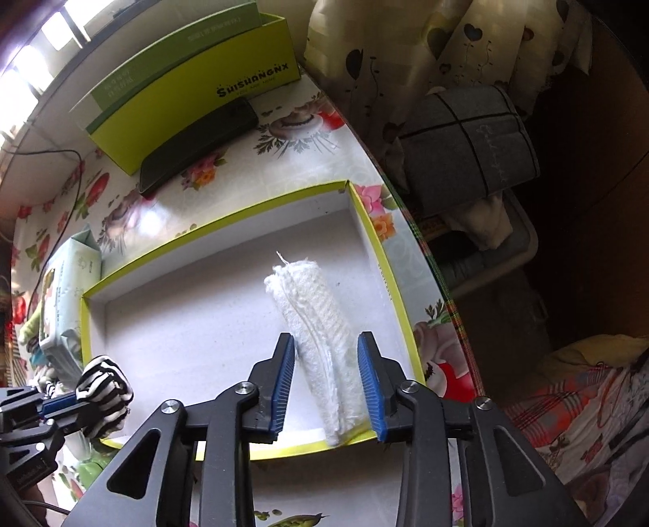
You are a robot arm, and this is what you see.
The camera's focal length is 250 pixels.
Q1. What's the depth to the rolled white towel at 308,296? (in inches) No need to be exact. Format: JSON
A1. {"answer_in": 6}

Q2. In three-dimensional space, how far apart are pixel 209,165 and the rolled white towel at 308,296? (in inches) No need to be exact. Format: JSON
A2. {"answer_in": 7}

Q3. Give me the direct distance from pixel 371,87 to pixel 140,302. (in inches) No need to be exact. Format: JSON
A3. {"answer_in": 16}

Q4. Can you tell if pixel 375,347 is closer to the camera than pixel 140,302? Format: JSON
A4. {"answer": true}

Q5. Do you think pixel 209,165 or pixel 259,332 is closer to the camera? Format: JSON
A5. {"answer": "pixel 259,332"}

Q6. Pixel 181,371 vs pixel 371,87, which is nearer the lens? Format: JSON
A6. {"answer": "pixel 181,371"}

